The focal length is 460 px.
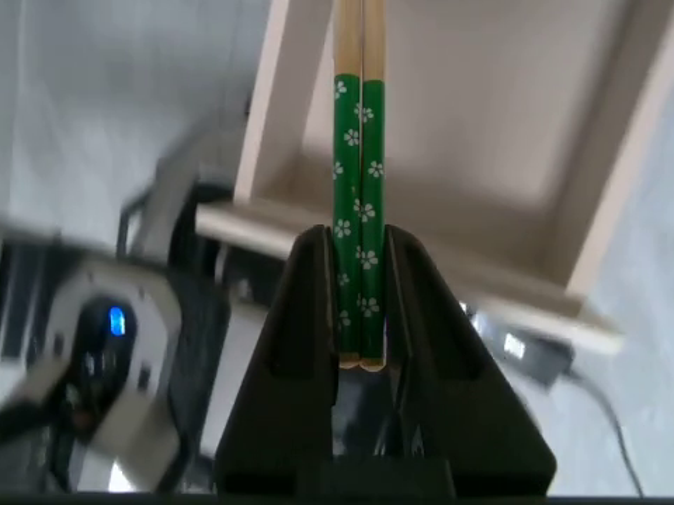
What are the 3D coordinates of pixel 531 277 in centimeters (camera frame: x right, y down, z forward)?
(20.0, 2.5, 47.8)

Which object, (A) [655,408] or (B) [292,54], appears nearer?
(B) [292,54]

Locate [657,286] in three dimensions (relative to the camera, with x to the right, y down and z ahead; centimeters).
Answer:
(58.0, 6.2, 84.2)

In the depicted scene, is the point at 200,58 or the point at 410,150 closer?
the point at 410,150

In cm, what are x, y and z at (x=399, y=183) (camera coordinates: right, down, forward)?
(7.6, -8.5, 56.2)

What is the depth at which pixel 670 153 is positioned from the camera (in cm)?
78.3

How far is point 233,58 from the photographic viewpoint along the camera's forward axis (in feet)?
3.072

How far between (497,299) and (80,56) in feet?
3.508

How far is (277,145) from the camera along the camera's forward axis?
1.620 feet

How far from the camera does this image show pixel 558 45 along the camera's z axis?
500mm

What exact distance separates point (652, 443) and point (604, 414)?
9.8cm

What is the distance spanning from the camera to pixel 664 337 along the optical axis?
2.755 ft

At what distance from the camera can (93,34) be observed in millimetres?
996

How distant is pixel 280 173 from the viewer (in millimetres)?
526

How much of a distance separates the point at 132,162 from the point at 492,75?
841 millimetres

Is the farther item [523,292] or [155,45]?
[155,45]

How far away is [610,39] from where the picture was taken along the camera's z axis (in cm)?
48.8

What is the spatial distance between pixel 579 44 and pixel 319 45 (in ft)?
0.929

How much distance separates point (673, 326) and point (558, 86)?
582 millimetres

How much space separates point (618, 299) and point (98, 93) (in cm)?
117.4

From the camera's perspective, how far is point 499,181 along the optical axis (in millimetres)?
536
